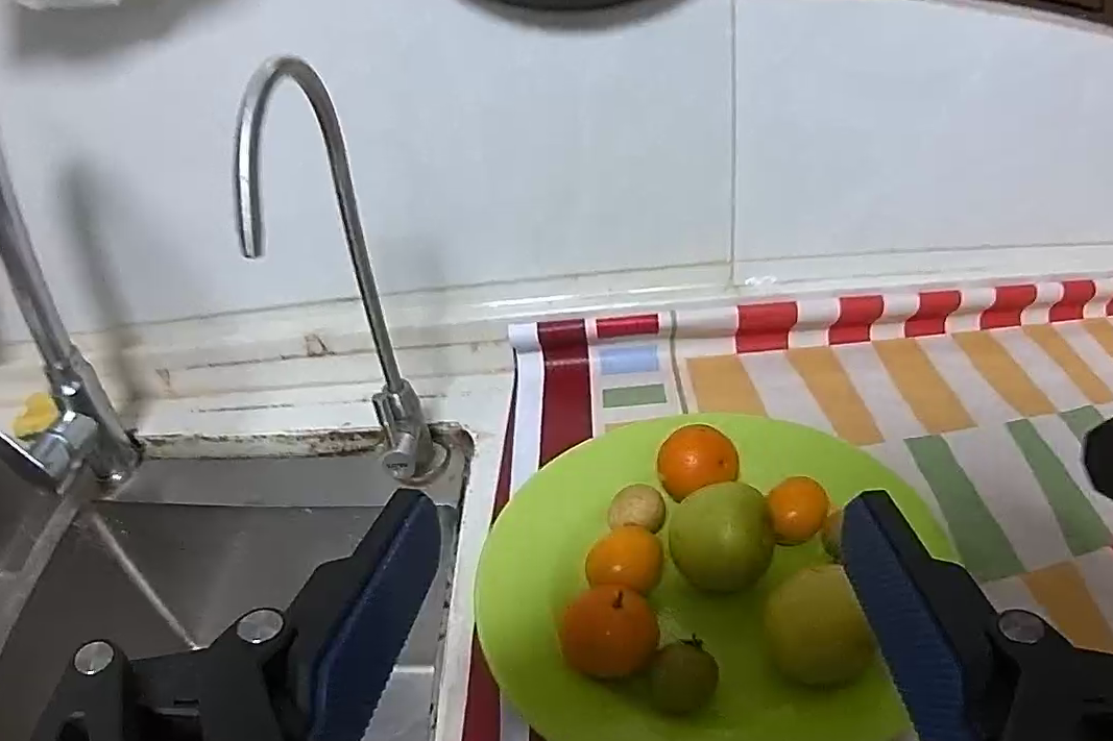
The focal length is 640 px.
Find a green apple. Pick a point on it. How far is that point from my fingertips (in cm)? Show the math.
Where the fingertips would meet: pixel (639, 497), depth ≈ 13.1 cm
Green apple: pixel (720, 536), depth ≈ 25.7 cm
Ahead = object depth − fingertip depth = 25.7 − 13.1 = 12.6 cm
Right of the fingertips ≈ 3.4 cm
Down from the fingertips ≈ 5.1 cm
Distance = √(ahead² + right² + down²) = √(12.6² + 3.4² + 5.1²) = 14.0 cm
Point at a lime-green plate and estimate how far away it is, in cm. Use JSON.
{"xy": [766, 739], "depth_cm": 20.3}
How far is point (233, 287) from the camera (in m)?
0.411
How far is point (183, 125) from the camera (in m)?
0.344
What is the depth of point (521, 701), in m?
0.213
